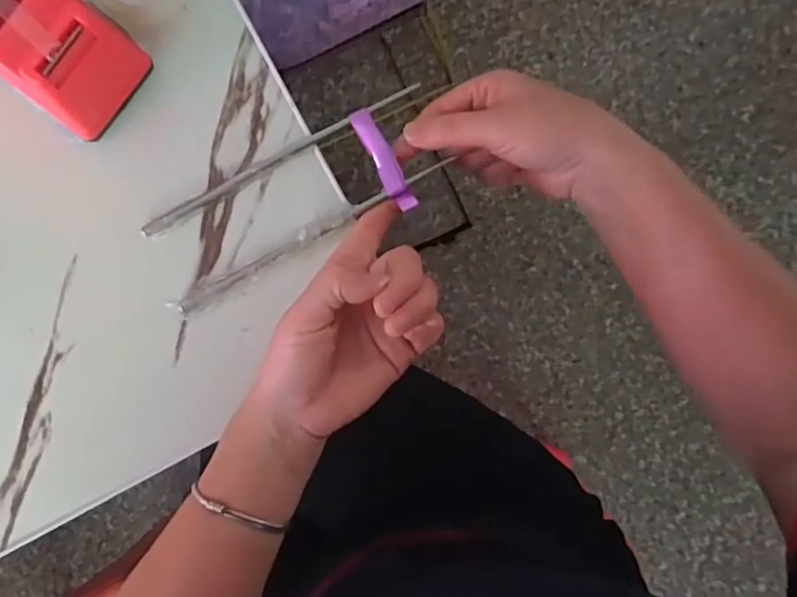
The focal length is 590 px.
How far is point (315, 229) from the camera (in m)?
0.342
